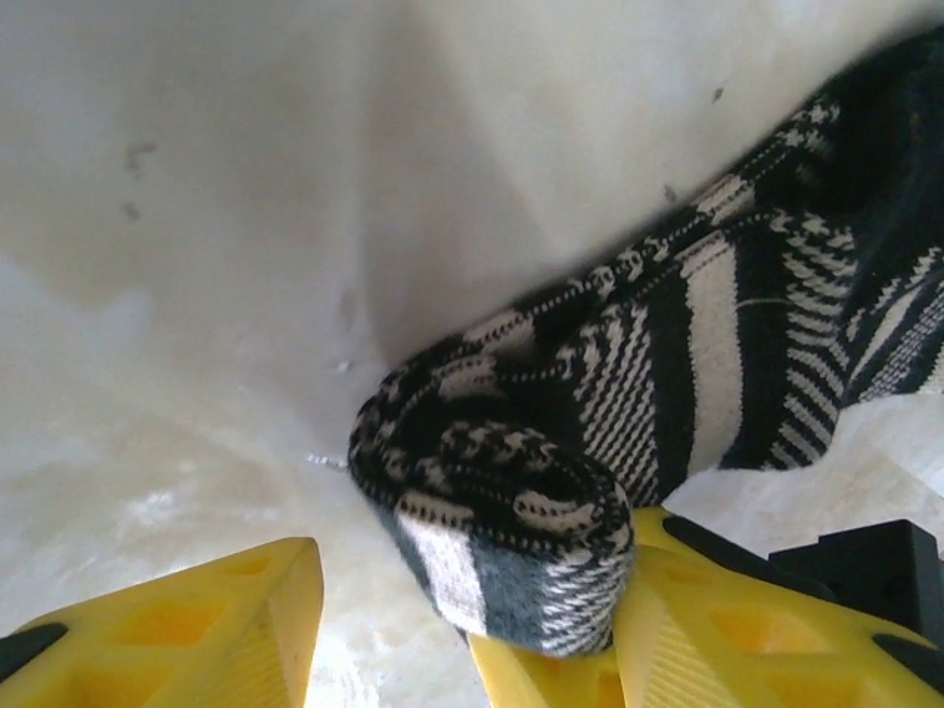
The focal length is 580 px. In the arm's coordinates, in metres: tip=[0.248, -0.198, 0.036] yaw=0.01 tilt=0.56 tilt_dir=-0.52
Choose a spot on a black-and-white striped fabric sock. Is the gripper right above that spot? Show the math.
Black-and-white striped fabric sock: pixel (782, 303)
Spot straight below the gripper: (407, 466)
Gap right in the picture ≈ 0.074 m
Gap up in the picture ≈ 0.021 m
Picture right, in the arm's axes = (cos(yaw), sin(yaw)) = (cos(0.01), sin(0.01)) = (1.000, 0.010)
Picture up, in the arm's axes = (-sin(yaw), cos(yaw)) = (-0.010, 1.000)
Move = gap right × picture right + gap up × picture up = 0.074 × (1.000, 0.010) + 0.021 × (-0.010, 1.000) = (0.074, 0.022) m
New position = tip + move = (0.248, -0.198) + (0.074, 0.022) = (0.322, -0.176) m
Distance to move = √(0.074² + 0.022²) = 0.077 m
Lined up (within 0.02 m)? 0.077 ≥ 0.02, so no
